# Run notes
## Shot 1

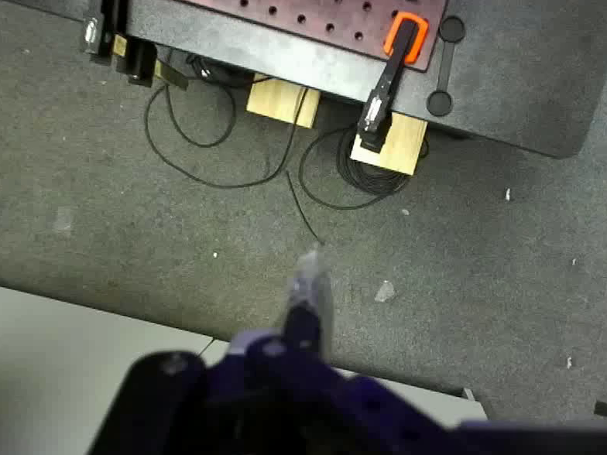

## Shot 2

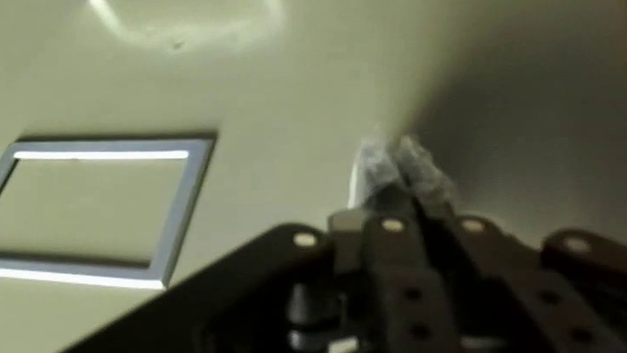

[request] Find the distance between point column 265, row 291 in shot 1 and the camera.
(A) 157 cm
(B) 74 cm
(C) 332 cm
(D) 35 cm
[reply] A
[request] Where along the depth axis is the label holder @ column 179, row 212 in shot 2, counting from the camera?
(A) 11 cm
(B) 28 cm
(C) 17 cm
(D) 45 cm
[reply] B
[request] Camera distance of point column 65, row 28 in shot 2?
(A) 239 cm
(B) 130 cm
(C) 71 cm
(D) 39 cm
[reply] D
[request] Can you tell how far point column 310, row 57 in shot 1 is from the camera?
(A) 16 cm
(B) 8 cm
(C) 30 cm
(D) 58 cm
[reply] D
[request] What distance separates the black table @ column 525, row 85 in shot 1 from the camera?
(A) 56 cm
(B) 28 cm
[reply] A
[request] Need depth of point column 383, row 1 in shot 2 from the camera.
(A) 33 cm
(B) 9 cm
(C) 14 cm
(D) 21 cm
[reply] A
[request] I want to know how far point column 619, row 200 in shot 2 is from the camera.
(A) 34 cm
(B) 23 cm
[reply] B
